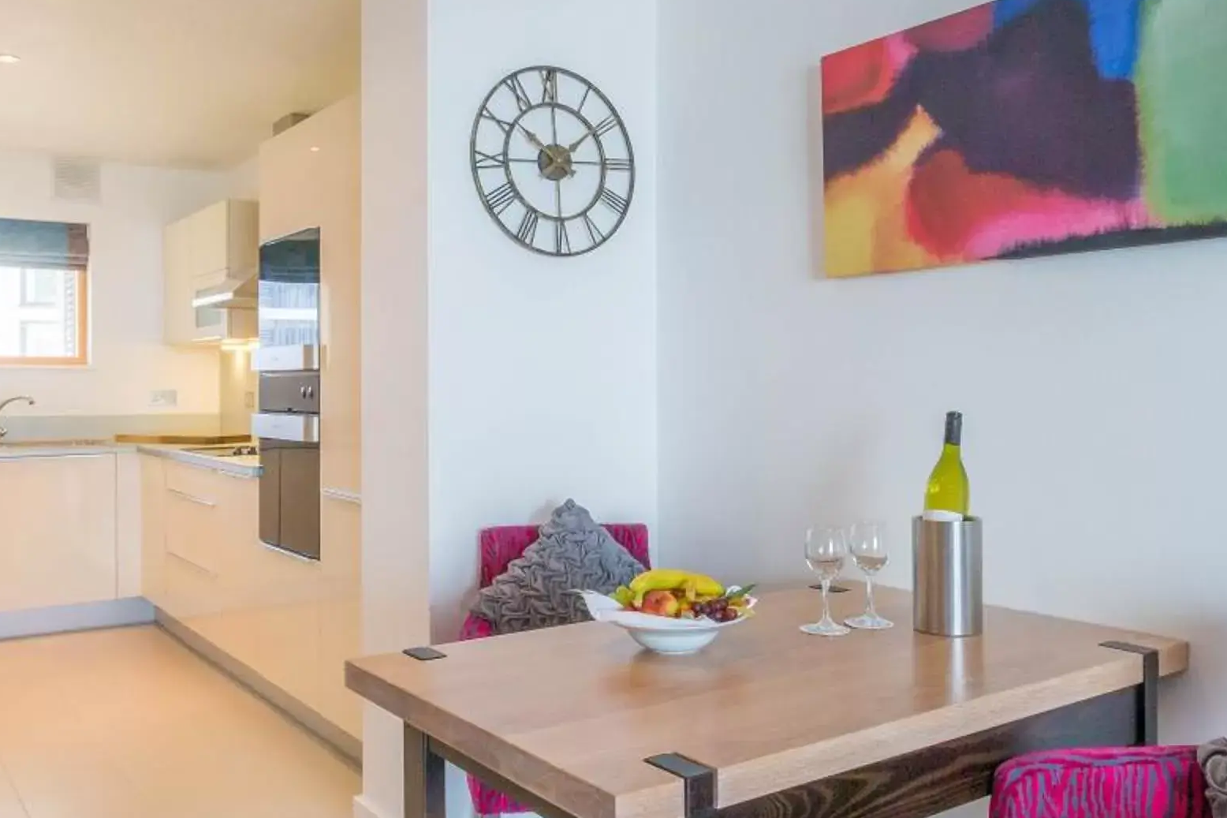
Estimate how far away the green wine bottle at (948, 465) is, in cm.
211.1
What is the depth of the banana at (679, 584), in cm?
192.4
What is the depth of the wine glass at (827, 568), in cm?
199.4
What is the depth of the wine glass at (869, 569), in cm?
197.9
